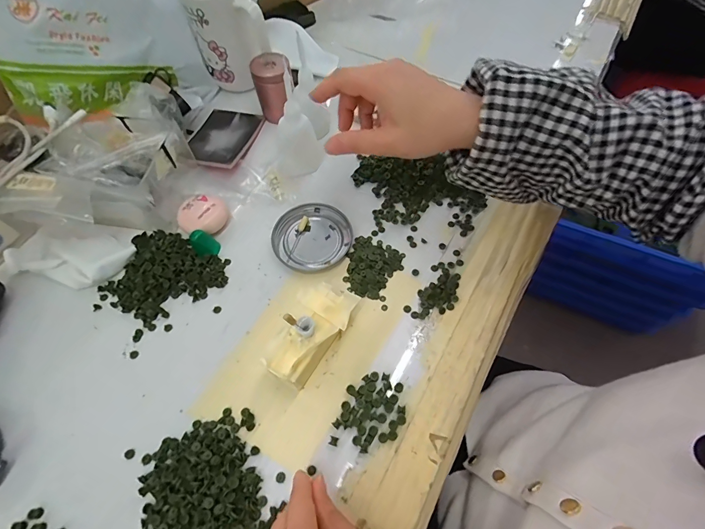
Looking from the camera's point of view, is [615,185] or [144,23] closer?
[615,185]

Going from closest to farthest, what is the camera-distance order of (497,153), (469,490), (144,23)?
(497,153)
(469,490)
(144,23)

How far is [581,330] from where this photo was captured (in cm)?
105.0

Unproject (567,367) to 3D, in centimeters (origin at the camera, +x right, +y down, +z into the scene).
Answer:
(63.3, 30.3, 102.7)

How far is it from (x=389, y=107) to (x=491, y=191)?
0.371ft

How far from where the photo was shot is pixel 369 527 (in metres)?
0.251

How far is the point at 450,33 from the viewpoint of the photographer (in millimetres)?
942

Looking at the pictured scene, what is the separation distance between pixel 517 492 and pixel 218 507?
0.757ft

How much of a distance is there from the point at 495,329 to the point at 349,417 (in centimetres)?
15.1

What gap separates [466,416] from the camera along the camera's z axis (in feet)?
0.928

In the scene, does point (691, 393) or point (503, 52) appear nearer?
point (691, 393)

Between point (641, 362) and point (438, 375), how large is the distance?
1.017 meters

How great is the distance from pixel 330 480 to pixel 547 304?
3.383ft

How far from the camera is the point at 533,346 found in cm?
107.0

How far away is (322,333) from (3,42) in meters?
0.436

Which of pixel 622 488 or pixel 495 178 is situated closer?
pixel 622 488

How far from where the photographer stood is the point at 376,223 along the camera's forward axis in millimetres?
376

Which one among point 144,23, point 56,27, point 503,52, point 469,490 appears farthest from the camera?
point 503,52

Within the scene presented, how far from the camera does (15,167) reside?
0.326m

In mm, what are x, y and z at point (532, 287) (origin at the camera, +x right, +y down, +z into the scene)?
(551, 70, 1075)

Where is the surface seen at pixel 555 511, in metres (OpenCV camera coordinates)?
(0.126, 0.153, 0.216)

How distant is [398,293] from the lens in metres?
0.337

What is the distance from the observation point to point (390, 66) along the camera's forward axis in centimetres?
28.1
